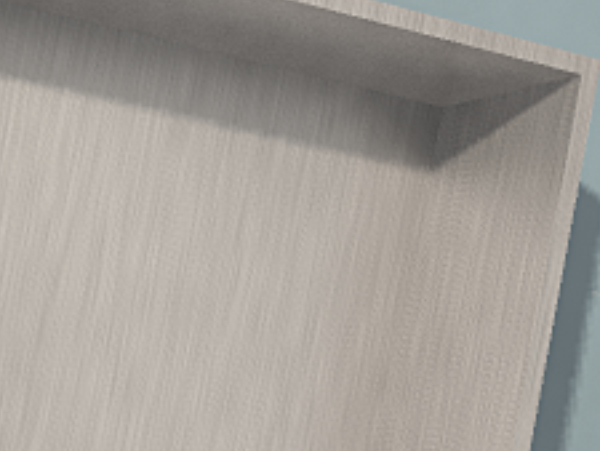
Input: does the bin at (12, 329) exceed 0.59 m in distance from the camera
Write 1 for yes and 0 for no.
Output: 0
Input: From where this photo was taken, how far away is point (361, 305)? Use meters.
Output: 0.307 m
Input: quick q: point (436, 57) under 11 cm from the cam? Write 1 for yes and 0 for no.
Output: 0
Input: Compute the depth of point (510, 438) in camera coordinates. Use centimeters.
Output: 25.6 cm
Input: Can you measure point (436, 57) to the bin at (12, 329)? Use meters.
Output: 0.139 m
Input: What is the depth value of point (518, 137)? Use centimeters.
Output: 28.0 cm
